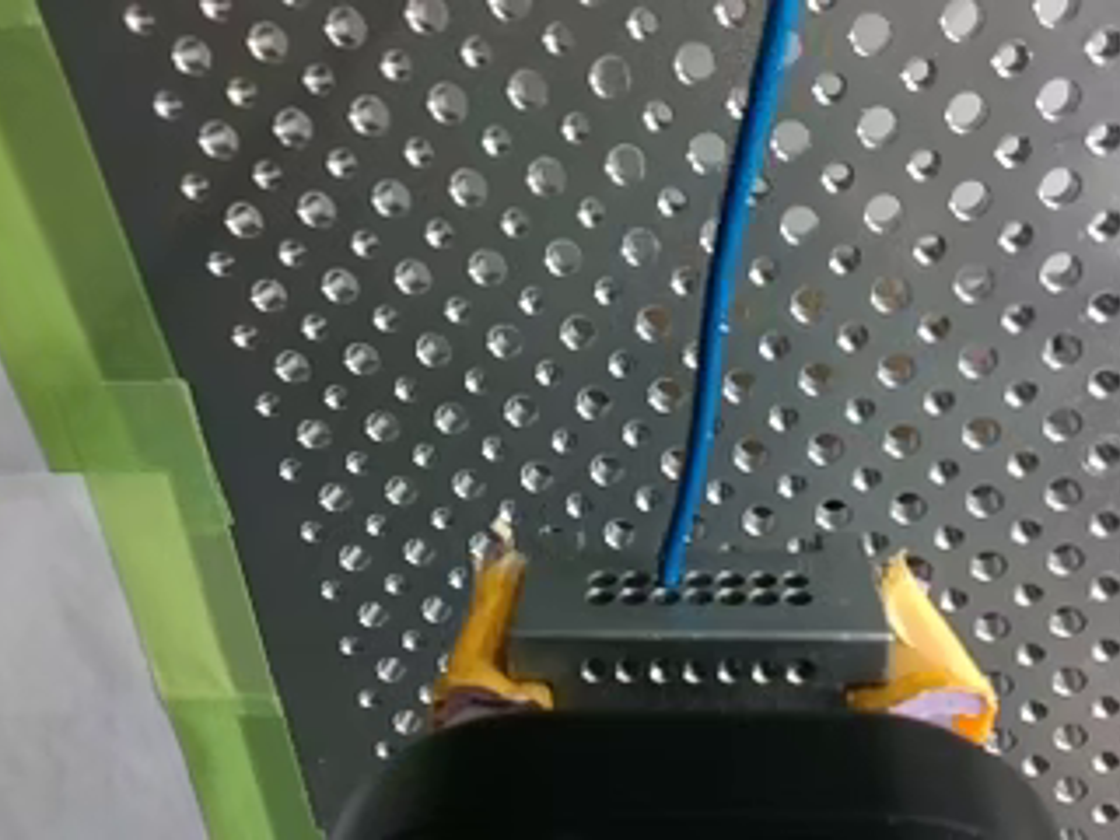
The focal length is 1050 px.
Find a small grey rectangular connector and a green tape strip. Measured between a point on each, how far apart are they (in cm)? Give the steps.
Small grey rectangular connector: pixel (764, 638), depth ≈ 11.1 cm
Green tape strip: pixel (26, 218), depth ≈ 27.7 cm
Difference across the image ≈ 19.8 cm
Depth difference = 27.7 - 11.1 = 16.6 cm
Straight-line distance = √(difference across the image² + depth difference²) = √(19.8² + 16.6²) = 25.8 cm
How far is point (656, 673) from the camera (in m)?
0.12
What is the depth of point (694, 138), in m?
0.25
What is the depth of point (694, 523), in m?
0.30
